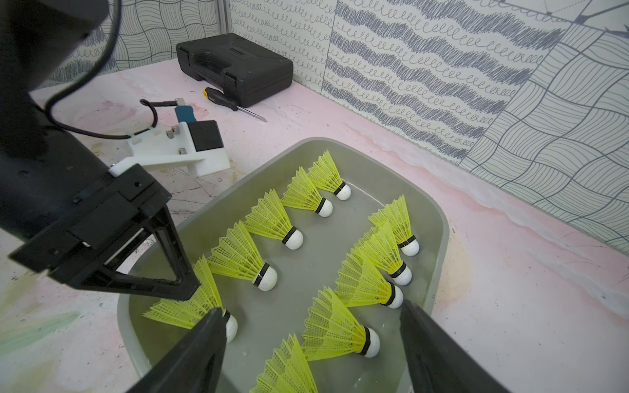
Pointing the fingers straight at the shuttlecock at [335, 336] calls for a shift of 2.1 cm right and 11.6 cm down.
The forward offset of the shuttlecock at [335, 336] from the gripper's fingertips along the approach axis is 6.5 cm.
